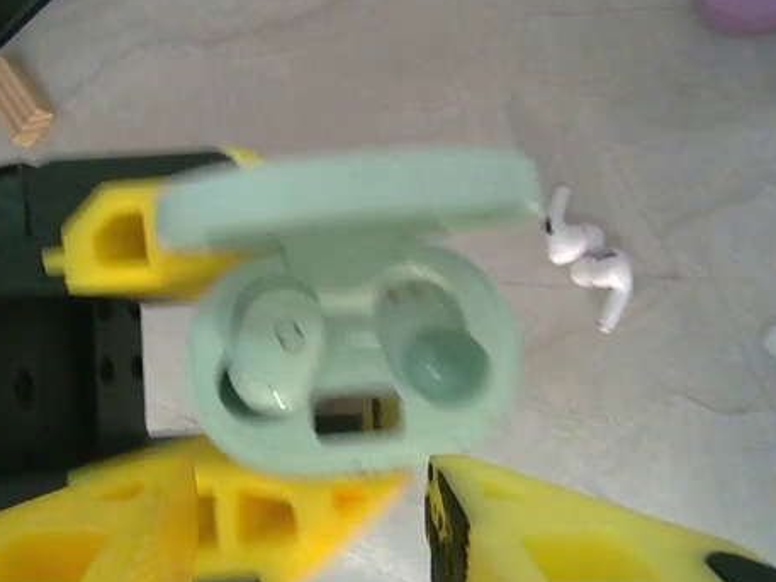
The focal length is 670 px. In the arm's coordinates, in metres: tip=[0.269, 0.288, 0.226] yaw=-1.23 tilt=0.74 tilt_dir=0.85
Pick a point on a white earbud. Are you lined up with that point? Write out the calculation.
White earbud: at (603, 270)
Spot straight below the gripper: (365, 464)
Gap right in the picture ≈ 0.039 m
Gap up in the picture ≈ 0.050 m
Picture right, in the arm's axes = (cos(yaw), sin(yaw)) = (cos(-1.23), sin(-1.23)) = (0.334, -0.942)
Picture up, in the arm's axes = (-sin(yaw), cos(yaw)) = (0.942, 0.334)
Move = gap right × picture right + gap up × picture up = 0.039 × (0.334, -0.942) + 0.050 × (0.942, 0.334) = (0.060, -0.020) m
Target = tip + move = (0.269, 0.288) + (0.060, -0.020) = (0.329, 0.268) m
Distance to move = √(0.060² + (-0.020)²) = 0.063 m
Lined up (within 0.02 m)? 0.063 ≥ 0.02, so no
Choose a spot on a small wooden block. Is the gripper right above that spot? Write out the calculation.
Small wooden block: at (14, 99)
Spot straight below the gripper: (365, 464)
Gap right in the picture ≈ -0.289 m
Gap up in the picture ≈ 0.181 m
Picture right, in the arm's axes = (cos(yaw), sin(yaw)) = (cos(-1.23), sin(-1.23)) = (0.334, -0.942)
Picture up, in the arm's axes = (-sin(yaw), cos(yaw)) = (0.942, 0.334)
Move = gap right × picture right + gap up × picture up = -0.289 × (0.334, -0.942) + 0.181 × (0.942, 0.334) = (0.074, 0.333) m
Target = tip + move = (0.269, 0.288) + (0.074, 0.333) = (0.343, 0.621) m
Distance to move = √(0.074² + 0.333²) = 0.341 m
Lined up (within 0.02 m)? 0.341 ≥ 0.02, so no
